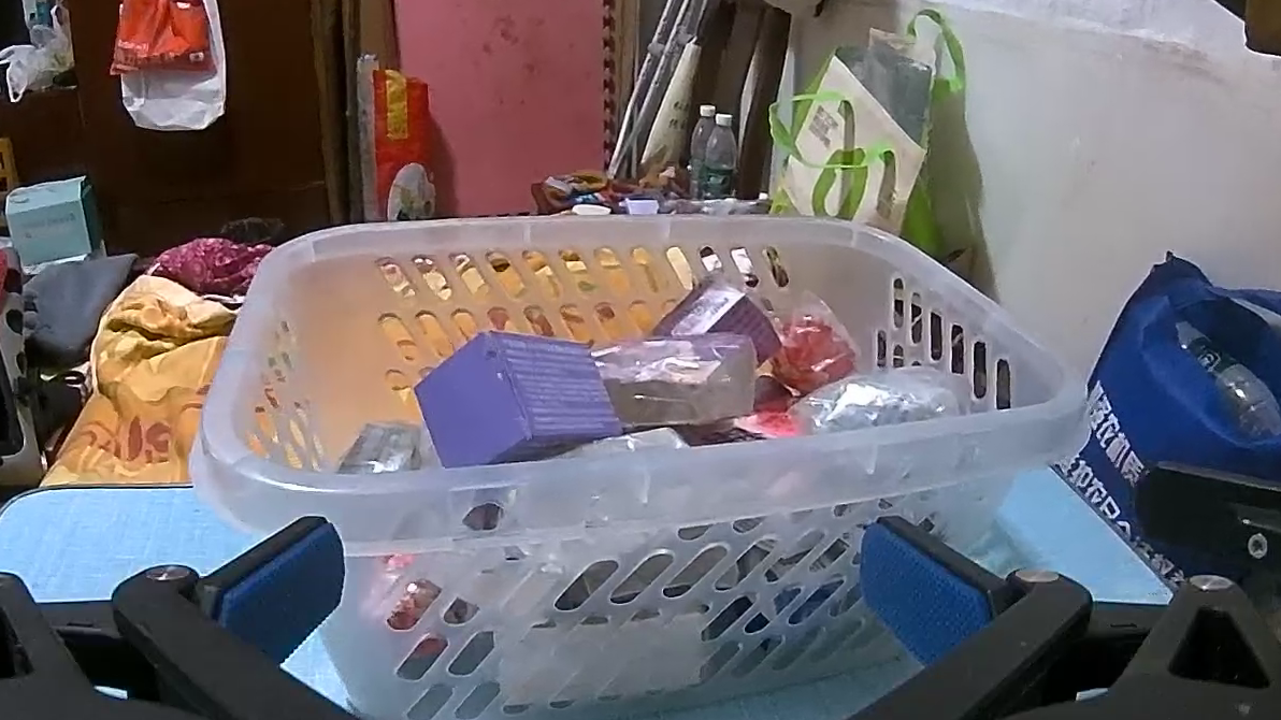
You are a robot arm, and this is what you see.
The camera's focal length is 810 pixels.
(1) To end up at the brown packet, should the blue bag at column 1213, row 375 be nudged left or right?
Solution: Left
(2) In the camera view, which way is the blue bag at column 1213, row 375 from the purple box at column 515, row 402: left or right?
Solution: Right
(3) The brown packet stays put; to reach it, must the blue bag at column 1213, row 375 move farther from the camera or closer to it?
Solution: Closer
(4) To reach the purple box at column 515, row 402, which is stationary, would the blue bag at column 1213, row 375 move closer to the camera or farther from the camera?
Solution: Closer
